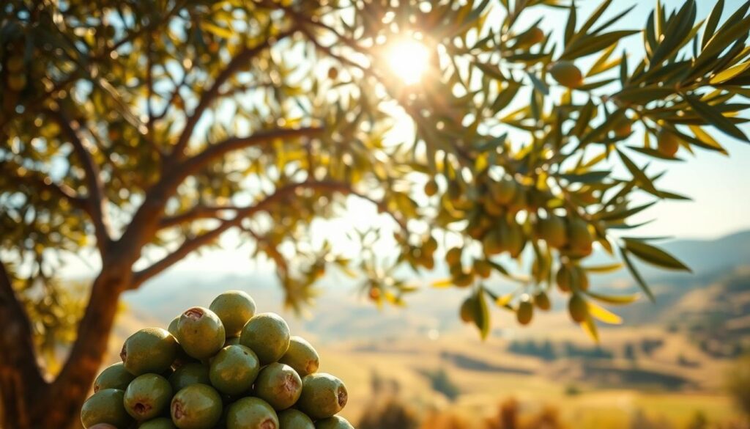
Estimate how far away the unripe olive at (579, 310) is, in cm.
48.3
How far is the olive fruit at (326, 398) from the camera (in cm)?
21.2
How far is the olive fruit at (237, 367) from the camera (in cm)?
19.4
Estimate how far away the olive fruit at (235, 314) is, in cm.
22.9
